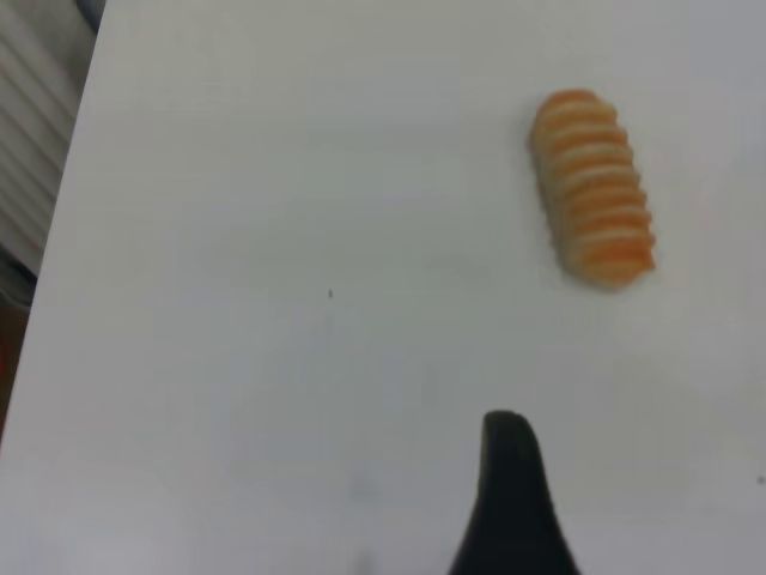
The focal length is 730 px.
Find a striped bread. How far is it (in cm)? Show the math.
Location: (594, 198)
Opposite edges: (545, 202), (638, 176)
Apparent size = √((638 − 545)² + (202 − 176)²) = 97 px
True size ≈ 6.4 cm
Depth = focal length × true size ÷ apparent size = 730 × 6.4 ÷ 97 = 48.2 cm
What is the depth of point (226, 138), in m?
0.56
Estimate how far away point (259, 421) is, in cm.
47.5
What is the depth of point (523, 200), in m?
0.53
